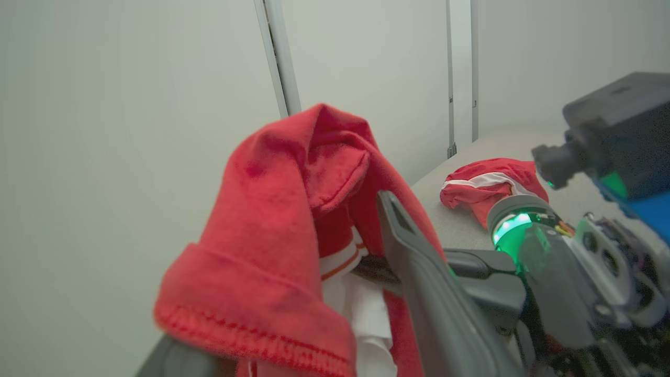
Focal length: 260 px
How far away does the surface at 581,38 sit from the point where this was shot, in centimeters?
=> 80.9 cm.
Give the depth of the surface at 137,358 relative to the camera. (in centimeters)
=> 50.6 cm.
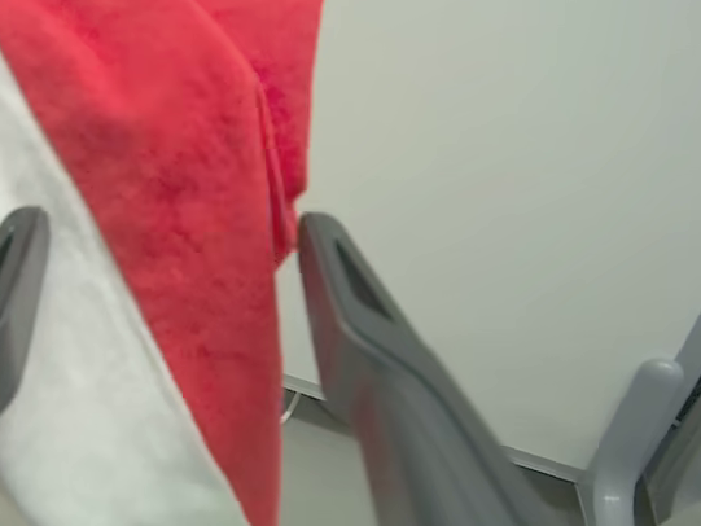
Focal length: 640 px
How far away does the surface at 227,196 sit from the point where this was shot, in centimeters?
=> 9.6 cm.
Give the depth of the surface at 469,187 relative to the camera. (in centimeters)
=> 66.4 cm.
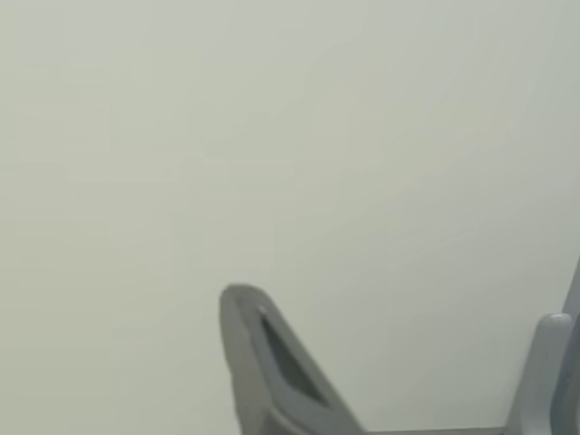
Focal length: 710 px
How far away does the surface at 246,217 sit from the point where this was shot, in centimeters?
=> 73.7 cm.
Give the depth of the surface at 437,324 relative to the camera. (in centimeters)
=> 86.0 cm.
